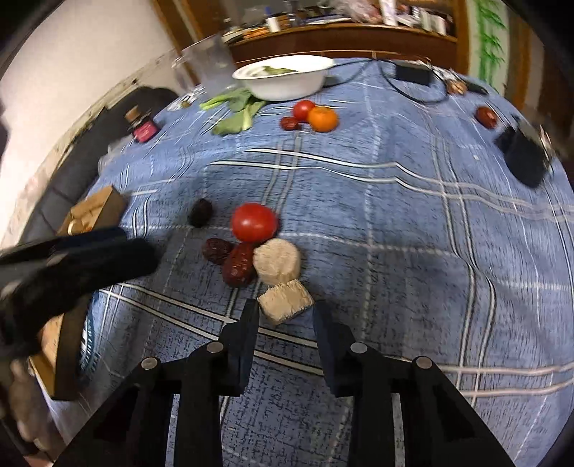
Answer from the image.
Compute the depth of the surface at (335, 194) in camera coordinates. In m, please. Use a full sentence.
Looking through the camera, the surface at (335, 194) is about 0.164 m away.
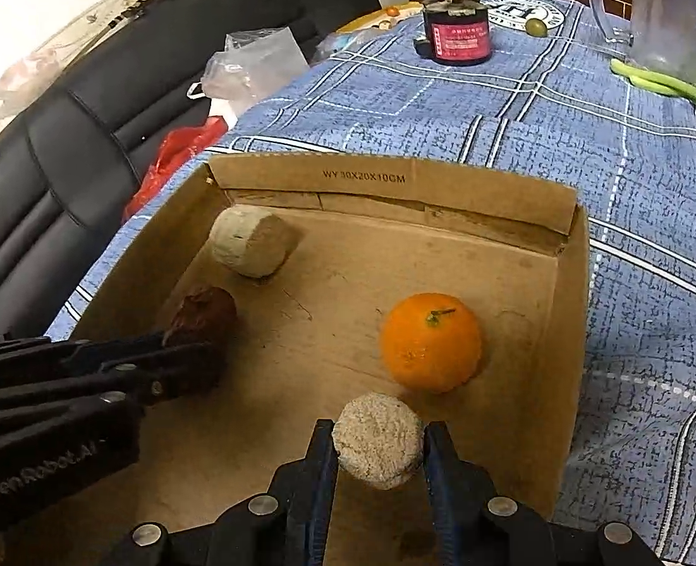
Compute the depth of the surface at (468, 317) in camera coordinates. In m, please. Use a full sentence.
Looking through the camera, the surface at (468, 317) is about 0.125 m away.
